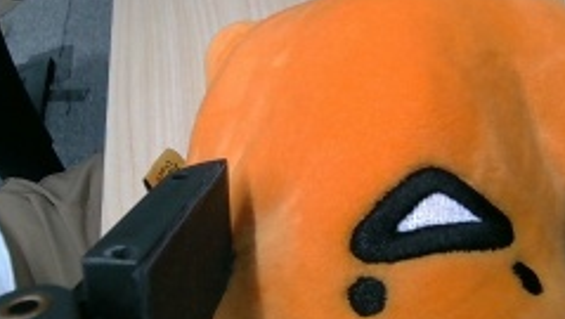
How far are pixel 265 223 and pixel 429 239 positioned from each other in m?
0.028

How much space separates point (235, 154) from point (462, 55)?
4.6cm

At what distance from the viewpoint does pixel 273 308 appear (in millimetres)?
84

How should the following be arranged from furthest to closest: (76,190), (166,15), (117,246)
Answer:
(76,190)
(166,15)
(117,246)

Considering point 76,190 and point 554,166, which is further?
point 76,190

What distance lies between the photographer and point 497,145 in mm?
83

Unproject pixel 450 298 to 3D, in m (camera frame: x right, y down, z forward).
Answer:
(0.026, 0.021, 0.076)

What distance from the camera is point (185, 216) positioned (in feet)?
0.244

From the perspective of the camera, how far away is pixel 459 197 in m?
0.080

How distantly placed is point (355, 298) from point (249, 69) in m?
0.053

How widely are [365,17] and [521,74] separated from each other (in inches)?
1.22

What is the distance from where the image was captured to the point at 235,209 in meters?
0.096

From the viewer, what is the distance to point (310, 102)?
0.091m

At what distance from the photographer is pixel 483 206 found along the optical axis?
3.16 inches

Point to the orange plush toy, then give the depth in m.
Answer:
(431, 180), 0.081 m

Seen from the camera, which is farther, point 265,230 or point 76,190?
point 76,190

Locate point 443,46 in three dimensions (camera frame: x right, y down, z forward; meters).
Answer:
(0.029, -0.020, 0.088)

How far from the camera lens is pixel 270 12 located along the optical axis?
11.03 inches
